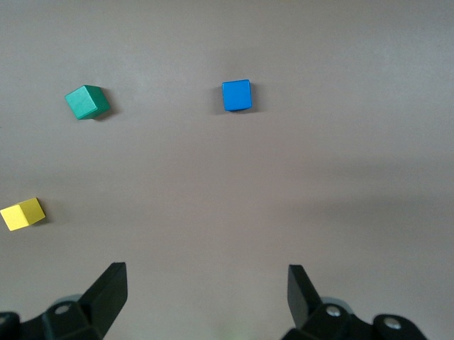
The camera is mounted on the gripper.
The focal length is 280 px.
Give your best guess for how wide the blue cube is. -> Around 2.0 inches.
